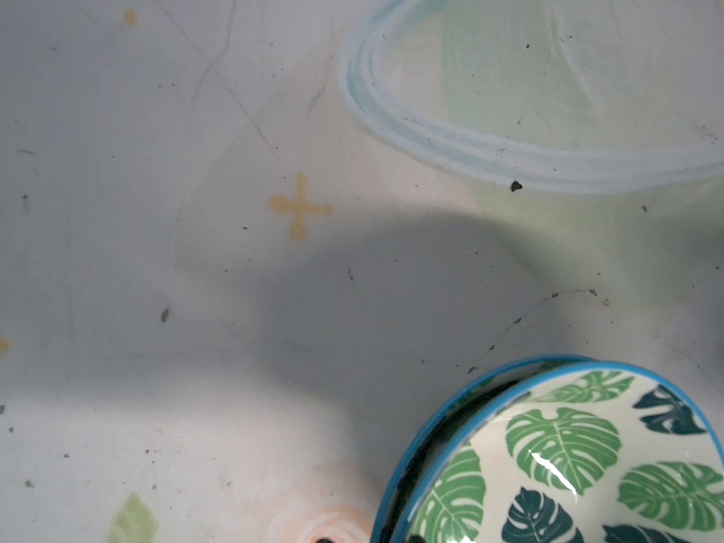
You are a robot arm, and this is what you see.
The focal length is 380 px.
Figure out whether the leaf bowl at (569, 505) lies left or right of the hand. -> right
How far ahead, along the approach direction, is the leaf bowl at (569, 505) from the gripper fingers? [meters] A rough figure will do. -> 0.04
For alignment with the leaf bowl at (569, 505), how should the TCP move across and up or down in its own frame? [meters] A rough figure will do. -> right 0.08 and down 0.04
